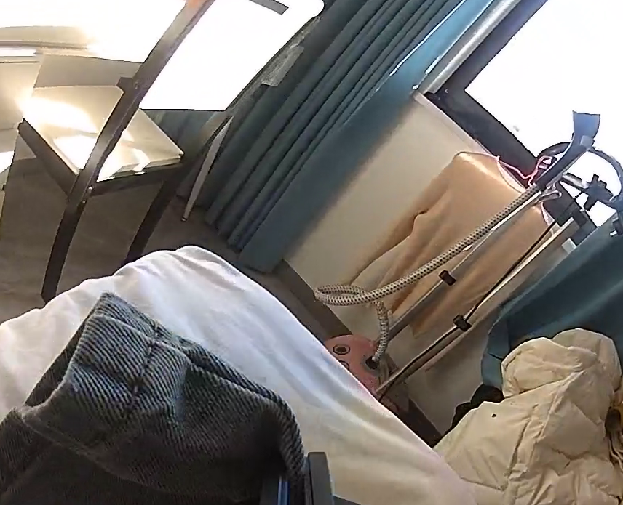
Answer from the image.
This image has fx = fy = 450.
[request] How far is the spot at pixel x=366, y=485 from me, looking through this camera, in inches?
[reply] approximately 12.3 inches
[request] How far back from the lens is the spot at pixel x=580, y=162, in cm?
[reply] approximately 95.0 centimetres
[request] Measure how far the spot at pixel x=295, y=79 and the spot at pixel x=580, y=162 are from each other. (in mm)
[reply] approximately 889 millimetres
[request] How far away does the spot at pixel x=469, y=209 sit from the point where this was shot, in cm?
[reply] approximately 118.5 centimetres
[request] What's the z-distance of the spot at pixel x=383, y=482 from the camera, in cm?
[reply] approximately 32.5 centimetres
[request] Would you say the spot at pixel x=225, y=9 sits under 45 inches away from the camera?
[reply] yes
